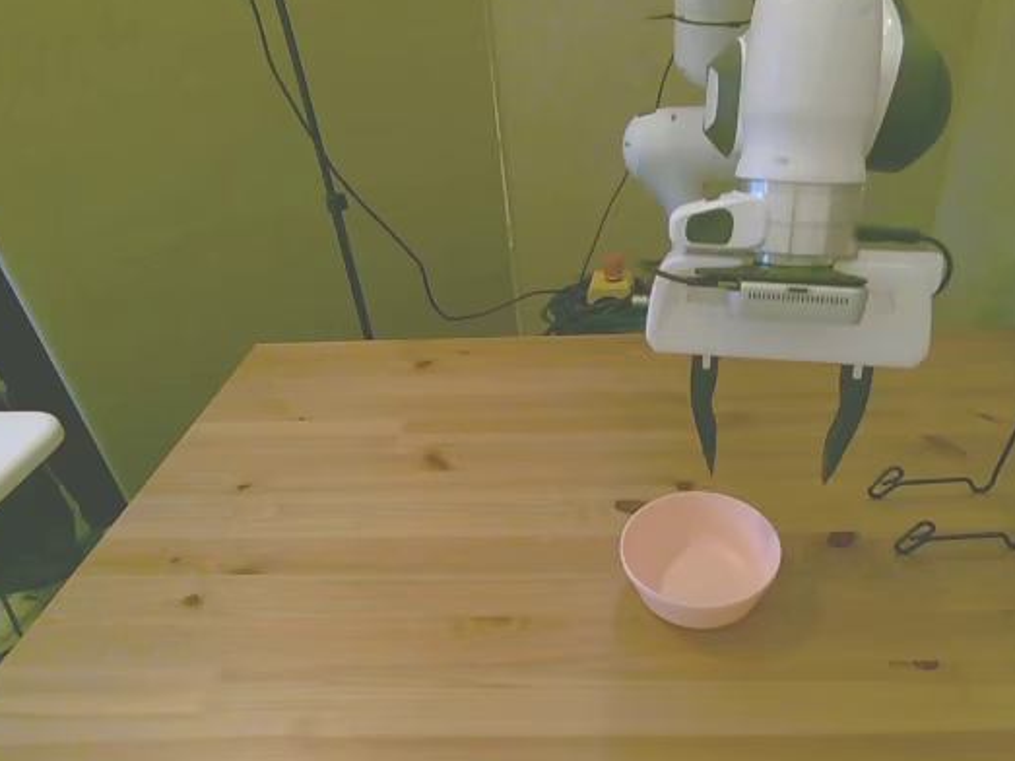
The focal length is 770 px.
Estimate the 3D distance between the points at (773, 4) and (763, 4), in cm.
0.8
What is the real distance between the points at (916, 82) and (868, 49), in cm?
9.9
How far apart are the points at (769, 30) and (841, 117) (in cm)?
6.9
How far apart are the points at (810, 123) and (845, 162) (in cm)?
3.5
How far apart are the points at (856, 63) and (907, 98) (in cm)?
10.3
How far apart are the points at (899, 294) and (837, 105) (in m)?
0.13
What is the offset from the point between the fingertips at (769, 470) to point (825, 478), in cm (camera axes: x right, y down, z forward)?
3.9, 0.4, -1.7
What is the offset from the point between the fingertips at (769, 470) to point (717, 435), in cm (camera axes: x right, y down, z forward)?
-4.3, -2.8, -1.4
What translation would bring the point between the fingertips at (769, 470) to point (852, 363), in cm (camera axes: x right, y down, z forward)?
5.0, -8.1, -4.5
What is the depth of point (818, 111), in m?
0.47
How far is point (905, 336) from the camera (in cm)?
53.0
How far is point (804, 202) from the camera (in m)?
0.49
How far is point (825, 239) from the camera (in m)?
0.50
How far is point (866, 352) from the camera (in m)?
0.54
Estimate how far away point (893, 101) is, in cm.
54.6
